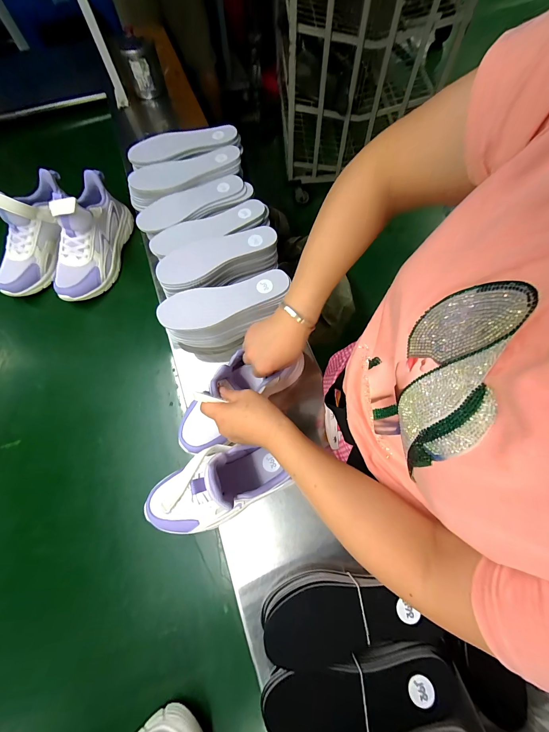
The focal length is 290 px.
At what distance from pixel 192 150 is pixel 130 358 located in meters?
0.472

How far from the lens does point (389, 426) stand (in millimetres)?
280

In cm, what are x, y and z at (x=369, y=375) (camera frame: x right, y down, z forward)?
(10.0, 1.0, 30.4)

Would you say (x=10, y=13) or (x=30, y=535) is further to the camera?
(x=10, y=13)

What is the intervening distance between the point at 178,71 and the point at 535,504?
122.8 centimetres

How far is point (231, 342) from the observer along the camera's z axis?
0.519 meters

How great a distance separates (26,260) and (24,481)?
42.0 cm

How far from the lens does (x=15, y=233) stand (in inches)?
22.25

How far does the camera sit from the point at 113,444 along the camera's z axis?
494 mm

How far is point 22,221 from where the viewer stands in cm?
54.8

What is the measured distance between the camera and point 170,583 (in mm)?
419

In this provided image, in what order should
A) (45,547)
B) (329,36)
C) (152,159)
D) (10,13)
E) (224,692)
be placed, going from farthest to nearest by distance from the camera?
(10,13) > (329,36) > (152,159) > (45,547) > (224,692)

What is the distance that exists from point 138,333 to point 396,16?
1525mm

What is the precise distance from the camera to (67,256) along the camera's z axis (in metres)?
0.567

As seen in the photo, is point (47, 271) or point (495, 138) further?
point (47, 271)

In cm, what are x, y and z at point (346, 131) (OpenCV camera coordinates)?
(35.5, -115.5, 142.1)

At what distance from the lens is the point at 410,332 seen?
227mm

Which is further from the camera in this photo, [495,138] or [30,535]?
[30,535]

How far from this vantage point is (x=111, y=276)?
1.976 feet

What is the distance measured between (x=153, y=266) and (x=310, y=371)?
1.356 feet

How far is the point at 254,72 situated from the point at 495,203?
270.1 cm

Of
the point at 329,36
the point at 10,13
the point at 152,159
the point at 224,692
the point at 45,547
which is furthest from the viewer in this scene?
the point at 10,13

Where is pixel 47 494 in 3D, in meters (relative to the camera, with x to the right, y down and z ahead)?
(-0.367, 0.207, 0.467)
